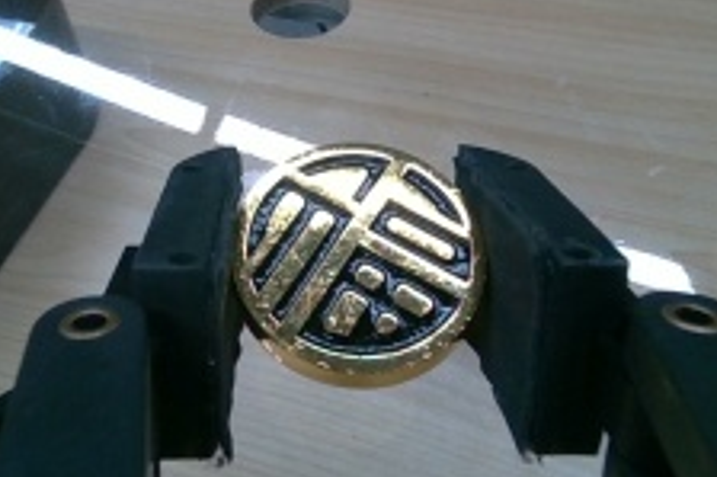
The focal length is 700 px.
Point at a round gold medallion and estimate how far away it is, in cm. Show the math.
Pixel: (356, 235)
Endpoints: (358, 145), (358, 385)
Apparent size = 385 − 145 = 240 px
True size ≈ 3.1 cm
Depth = focal length × true size / apparent size = 700 × 3.1 / 240 = 9.0 cm
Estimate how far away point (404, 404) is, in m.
0.219
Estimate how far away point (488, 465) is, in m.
0.205
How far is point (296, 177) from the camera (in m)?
0.094
